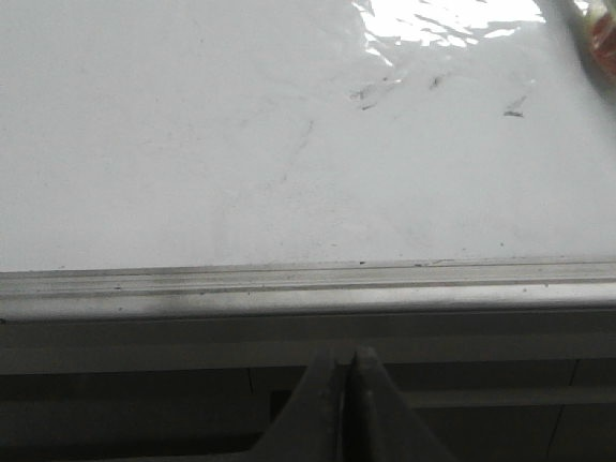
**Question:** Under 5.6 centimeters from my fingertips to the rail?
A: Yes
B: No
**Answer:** B

